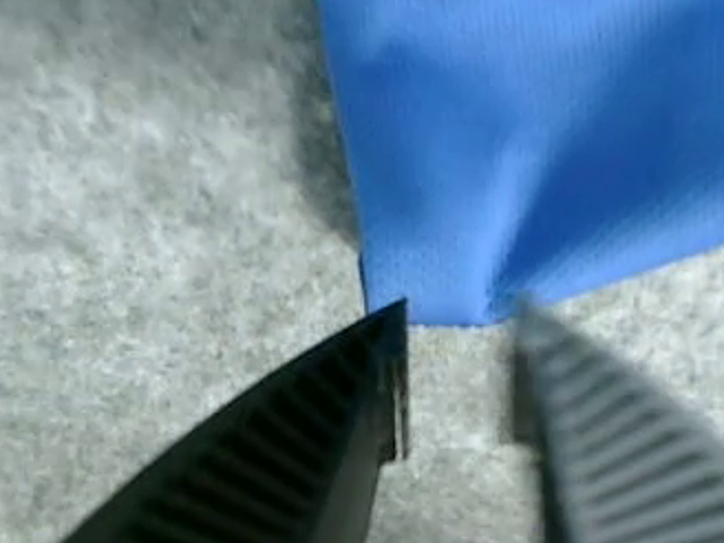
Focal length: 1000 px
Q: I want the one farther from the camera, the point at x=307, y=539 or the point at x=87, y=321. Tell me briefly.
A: It's the point at x=87, y=321.
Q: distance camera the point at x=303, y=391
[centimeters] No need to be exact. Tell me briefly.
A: Depth: 11 cm.
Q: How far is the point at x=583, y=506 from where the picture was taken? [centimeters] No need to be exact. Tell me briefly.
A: 9 cm.
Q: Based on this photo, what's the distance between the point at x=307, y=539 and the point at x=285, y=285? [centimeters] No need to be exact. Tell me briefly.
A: ~8 cm
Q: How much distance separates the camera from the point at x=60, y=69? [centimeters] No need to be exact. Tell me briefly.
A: Its depth is about 15 cm.
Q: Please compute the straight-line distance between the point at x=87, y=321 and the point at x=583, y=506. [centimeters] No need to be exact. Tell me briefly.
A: About 11 cm.
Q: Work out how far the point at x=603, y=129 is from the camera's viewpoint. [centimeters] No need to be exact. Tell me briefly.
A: I'd say 14 cm.
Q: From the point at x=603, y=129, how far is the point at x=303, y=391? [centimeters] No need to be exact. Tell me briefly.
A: About 6 cm apart.
